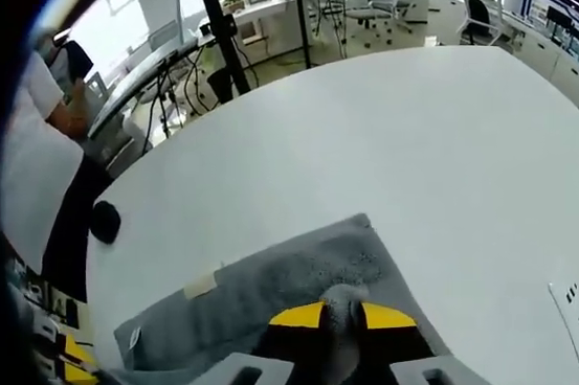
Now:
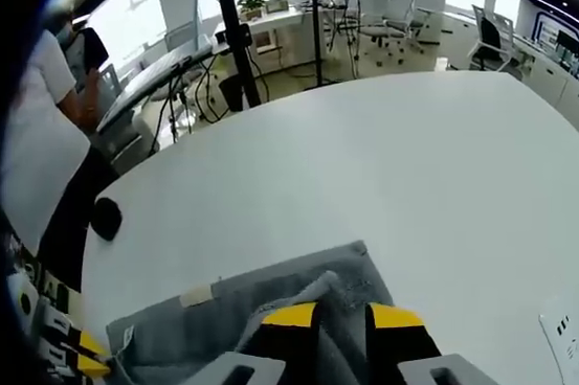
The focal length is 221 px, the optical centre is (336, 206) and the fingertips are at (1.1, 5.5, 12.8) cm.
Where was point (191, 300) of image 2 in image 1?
[195, 291]
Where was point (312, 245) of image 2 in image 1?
[313, 222]
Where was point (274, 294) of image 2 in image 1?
[280, 274]
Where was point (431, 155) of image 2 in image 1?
[428, 126]
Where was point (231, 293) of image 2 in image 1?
[236, 278]
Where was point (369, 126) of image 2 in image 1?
[361, 101]
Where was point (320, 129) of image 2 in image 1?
[312, 108]
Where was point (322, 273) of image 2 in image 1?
[326, 249]
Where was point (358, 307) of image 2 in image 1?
[365, 282]
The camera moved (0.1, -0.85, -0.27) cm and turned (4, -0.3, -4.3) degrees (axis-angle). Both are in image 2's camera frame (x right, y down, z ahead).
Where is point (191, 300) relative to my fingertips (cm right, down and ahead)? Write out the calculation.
In image 1: (195, 291)
Lens distortion: too large to triangulate
Depth by eye ≈ 16.0 cm
Right of the camera ≈ -13.6 cm
Down from the camera ≈ 8.9 cm
From the fingertips = (right, down, depth) − fingertips = (-13.6, 8.9, 16.0) − (1.1, 5.5, 12.8) = (-14.7, 3.4, 3.2) cm
Is that point where the fingertips would close? no
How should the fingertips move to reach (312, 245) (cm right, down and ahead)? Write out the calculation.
In image 1: (313, 222)
Lens distortion: small
Without the rotation = (313, 222) rotated by (-4, 0.3, 4.3) degrees = (312, 236)
Shift in y = 236 − 245 = -9 px, too small to triangulate
Depth by eye ≈ 19.1 cm
Right of the camera = (x − centre x) × depth / focal length = (312 − 336) × 19.1 / 221 = -2.1 cm
Down from the camera = (y − centre y) × depth / focal length = (245 − 206) × 19.1 / 221 = 3.4 cm
From the fingertips = (right, down, depth) − fingertips = (-2.1, 3.4, 19.1) − (1.1, 5.5, 12.8) = (-3.2, -2.1, 6.3) cm
Is that point where the fingertips would close? no
